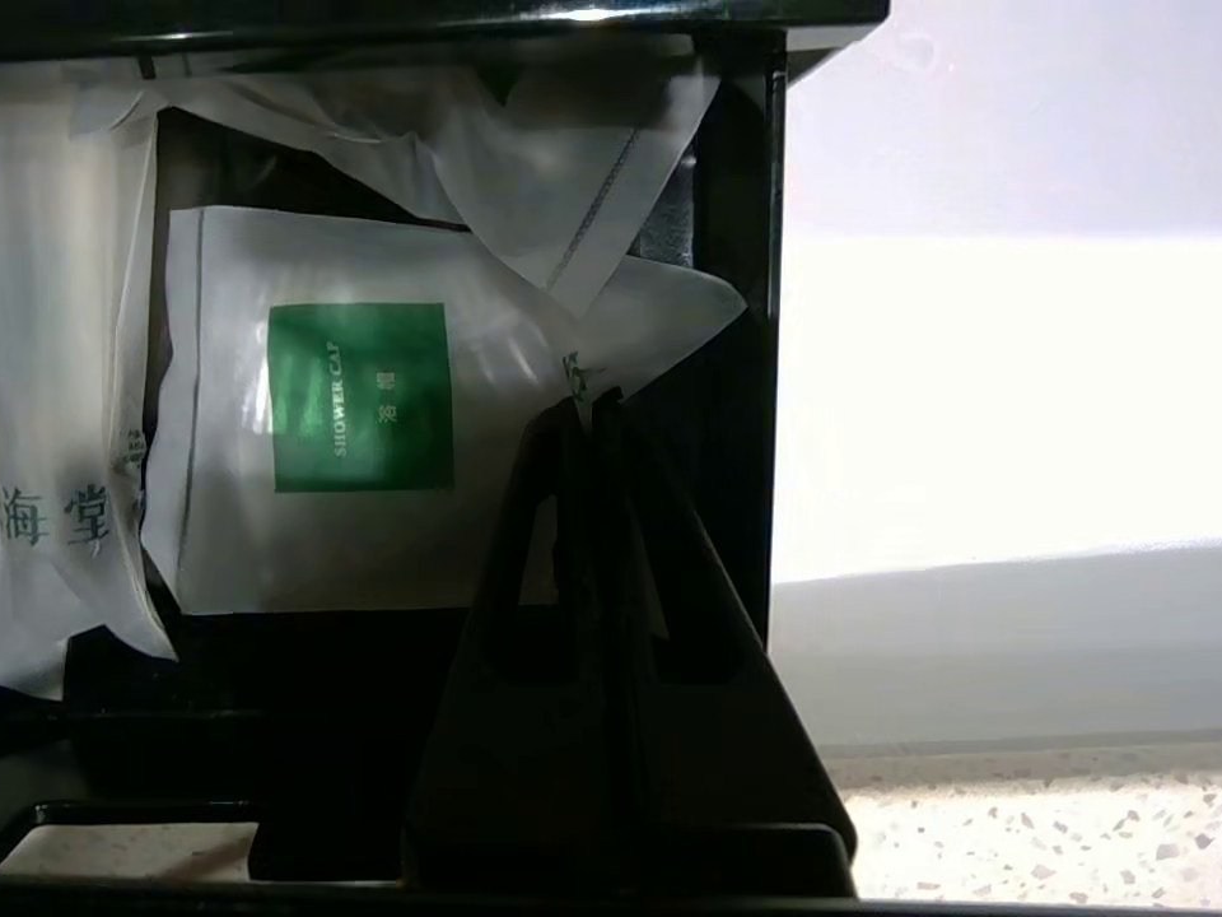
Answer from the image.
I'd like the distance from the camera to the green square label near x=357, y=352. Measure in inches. Roughly 5.7 in from the viewpoint.
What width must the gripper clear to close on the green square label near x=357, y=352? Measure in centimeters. 3.2 cm
